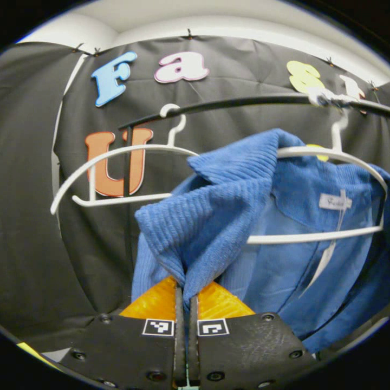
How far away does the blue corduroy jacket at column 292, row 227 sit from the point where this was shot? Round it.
About 0.14m
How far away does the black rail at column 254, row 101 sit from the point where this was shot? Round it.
About 0.18m
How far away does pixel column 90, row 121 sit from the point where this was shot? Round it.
About 0.58m
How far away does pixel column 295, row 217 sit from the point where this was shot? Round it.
About 0.15m
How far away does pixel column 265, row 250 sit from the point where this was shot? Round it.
About 0.15m
